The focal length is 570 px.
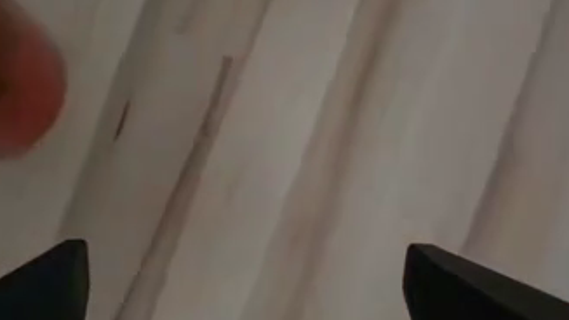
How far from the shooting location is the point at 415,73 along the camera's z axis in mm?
298

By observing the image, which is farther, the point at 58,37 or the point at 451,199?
the point at 451,199

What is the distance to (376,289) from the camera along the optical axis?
29.3 centimetres

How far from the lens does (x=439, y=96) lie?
30.0 centimetres

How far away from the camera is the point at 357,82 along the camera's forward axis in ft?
0.96

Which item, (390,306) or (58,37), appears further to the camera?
(390,306)

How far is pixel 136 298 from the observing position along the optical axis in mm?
276

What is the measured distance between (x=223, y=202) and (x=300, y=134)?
0.05 metres

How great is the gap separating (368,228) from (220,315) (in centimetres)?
8.7

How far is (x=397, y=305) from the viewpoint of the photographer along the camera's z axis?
0.967 ft

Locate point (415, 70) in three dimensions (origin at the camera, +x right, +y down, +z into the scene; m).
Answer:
(0.065, -0.045, 0.298)

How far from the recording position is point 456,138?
300mm

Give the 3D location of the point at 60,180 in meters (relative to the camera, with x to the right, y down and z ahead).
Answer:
(-0.095, 0.008, 0.228)

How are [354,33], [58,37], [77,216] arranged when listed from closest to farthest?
[58,37] → [77,216] → [354,33]

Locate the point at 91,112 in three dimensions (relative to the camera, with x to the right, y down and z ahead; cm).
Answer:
(-8.2, -2.0, 23.1)

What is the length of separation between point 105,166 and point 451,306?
216 millimetres

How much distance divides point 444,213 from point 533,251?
50 millimetres

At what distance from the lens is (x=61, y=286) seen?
0.265ft

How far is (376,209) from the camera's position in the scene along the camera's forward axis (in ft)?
0.96

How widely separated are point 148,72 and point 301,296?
137 mm

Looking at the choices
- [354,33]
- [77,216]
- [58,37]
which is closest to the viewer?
[58,37]

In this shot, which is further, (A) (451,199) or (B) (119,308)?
(A) (451,199)

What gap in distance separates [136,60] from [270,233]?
0.11 meters
